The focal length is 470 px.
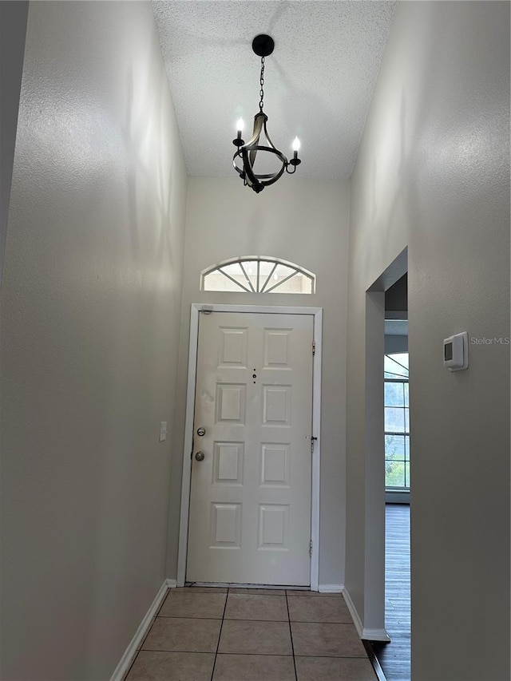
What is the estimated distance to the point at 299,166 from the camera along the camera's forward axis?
3643 millimetres

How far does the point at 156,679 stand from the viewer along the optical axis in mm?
2189

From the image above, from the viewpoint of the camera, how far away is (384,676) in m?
2.25

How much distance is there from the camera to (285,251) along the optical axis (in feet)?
12.1

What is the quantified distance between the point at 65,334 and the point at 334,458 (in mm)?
2506

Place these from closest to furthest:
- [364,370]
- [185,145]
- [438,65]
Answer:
1. [438,65]
2. [364,370]
3. [185,145]

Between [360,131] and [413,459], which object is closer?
[413,459]

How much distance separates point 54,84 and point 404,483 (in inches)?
270

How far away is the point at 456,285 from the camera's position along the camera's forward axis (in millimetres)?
1457

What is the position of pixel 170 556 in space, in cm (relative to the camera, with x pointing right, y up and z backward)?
(-61, -156, -335)

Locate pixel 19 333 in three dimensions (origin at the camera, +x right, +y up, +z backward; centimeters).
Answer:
(-58, 2, -115)

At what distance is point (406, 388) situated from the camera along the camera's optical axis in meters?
7.24

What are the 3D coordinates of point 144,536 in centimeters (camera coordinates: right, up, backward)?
(-63, -110, -262)

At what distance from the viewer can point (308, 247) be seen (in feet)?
12.1

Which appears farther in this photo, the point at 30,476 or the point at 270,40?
the point at 270,40

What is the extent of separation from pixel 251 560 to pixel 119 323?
7.31ft

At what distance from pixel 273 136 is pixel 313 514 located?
274 cm

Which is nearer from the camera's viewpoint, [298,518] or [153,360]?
[153,360]

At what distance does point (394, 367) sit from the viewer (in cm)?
735

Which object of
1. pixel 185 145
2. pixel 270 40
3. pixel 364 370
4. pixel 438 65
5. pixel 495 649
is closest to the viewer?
pixel 495 649

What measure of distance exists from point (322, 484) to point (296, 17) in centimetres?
291

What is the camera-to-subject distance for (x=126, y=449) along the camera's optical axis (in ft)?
7.20

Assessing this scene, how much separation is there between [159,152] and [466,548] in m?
2.46
